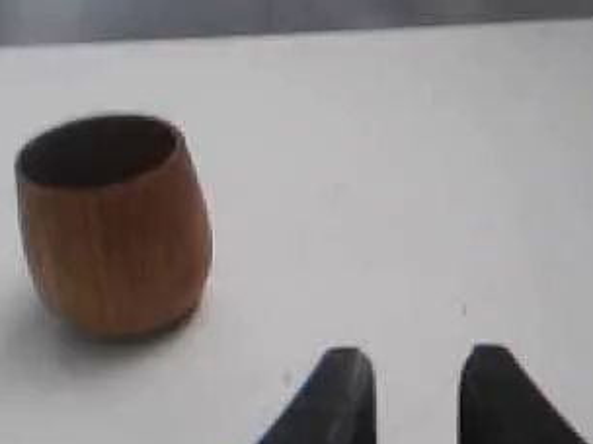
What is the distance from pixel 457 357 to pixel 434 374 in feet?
0.05

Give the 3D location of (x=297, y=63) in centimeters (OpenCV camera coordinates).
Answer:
(0.1, -10.7, 64.9)

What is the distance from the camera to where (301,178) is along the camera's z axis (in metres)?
0.52

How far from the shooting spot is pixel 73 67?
0.66m

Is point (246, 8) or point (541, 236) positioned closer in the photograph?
point (541, 236)

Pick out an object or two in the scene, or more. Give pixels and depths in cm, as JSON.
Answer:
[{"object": "wooden cup", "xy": [116, 230], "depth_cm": 38.0}]

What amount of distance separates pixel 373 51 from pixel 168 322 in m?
0.31

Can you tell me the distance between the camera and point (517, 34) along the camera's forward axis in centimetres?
67.2

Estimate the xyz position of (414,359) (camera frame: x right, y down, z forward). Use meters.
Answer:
(0.049, 0.057, 0.398)

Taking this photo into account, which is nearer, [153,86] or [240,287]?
[240,287]

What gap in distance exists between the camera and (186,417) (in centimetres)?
38.2

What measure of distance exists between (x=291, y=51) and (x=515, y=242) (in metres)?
0.27

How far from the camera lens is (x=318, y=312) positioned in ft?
1.40

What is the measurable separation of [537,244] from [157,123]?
0.19 metres

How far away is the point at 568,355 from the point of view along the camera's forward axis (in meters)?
0.39

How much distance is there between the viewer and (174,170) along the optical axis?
39.8 centimetres

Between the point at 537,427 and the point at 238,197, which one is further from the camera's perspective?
the point at 238,197

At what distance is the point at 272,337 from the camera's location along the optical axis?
1.368ft
